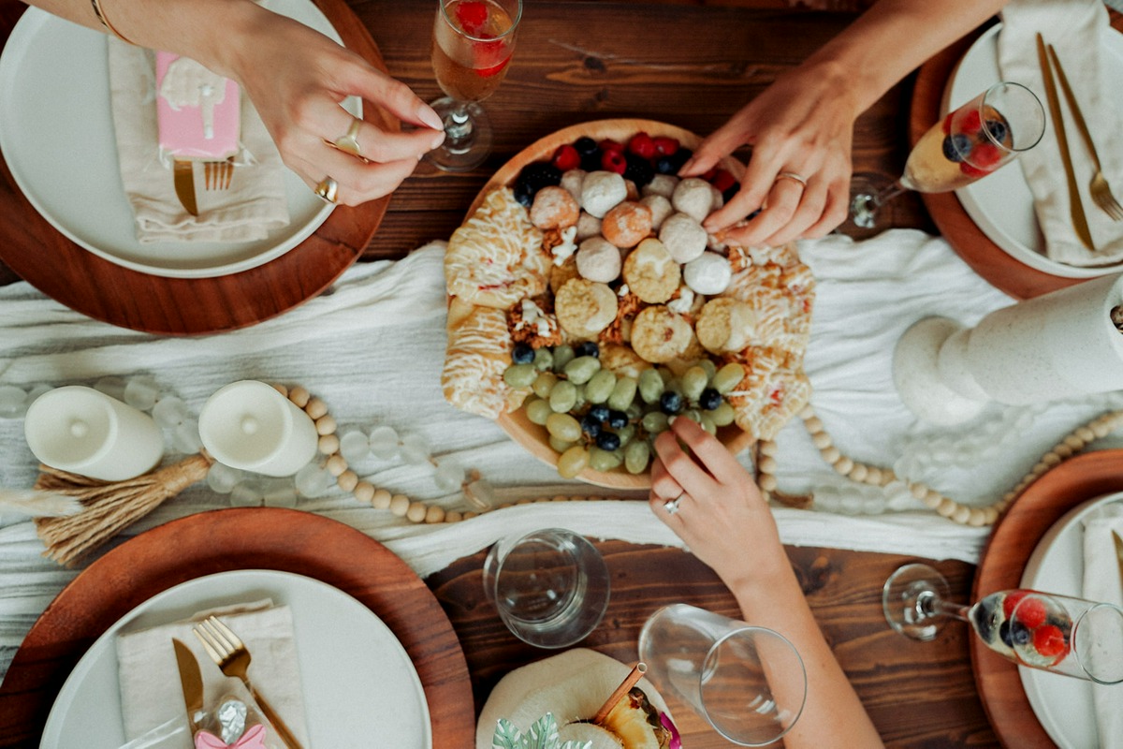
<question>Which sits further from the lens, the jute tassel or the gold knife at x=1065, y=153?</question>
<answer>the gold knife</answer>
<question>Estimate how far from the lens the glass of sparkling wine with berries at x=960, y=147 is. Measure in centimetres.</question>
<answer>64.4 cm</answer>
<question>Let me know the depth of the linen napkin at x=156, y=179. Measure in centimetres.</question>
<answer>61.9 cm</answer>
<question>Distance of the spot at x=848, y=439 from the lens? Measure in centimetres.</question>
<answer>73.1 cm</answer>
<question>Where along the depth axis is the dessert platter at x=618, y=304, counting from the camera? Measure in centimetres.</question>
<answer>65.8 cm</answer>
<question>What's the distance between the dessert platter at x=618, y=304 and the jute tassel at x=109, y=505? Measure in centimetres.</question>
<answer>38.8 cm</answer>
